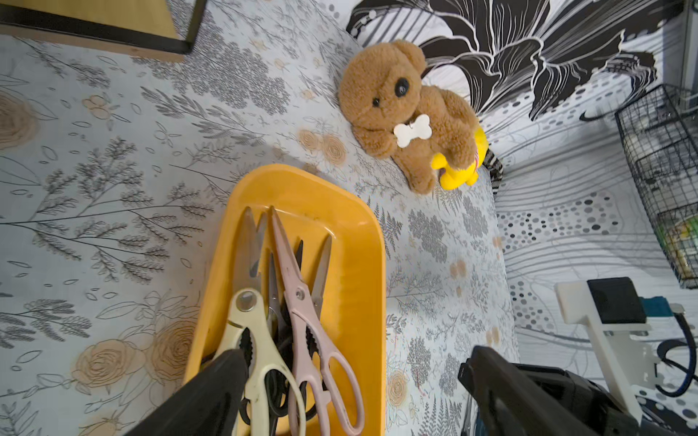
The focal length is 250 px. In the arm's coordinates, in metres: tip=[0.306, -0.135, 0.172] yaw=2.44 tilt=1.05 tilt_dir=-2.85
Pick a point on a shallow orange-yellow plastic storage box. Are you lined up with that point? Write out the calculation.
Shallow orange-yellow plastic storage box: at (318, 209)
Where the gripper would land if it went straight down: (230, 336)
Offset right in the image ≈ 0.074 m
Offset up in the image ≈ 0.117 m
Image right, in the arm's axes = (cos(yaw), sin(yaw)) = (cos(2.44), sin(2.44)) = (-0.764, 0.645)
Image up, in the arm's axes = (-sin(yaw), cos(yaw)) = (-0.645, -0.764)
Move = offset right × image right + offset up × image up = 0.074 × (-0.764, 0.645) + 0.117 × (-0.645, -0.764) = (-0.132, -0.042) m
Target = tip + move = (0.306, -0.135) + (-0.132, -0.042) = (0.174, -0.177) m
Distance to move = √((-0.132)² + (-0.042)²) = 0.139 m
Lined up (within 0.02 m)? 0.139 ≥ 0.02, so no
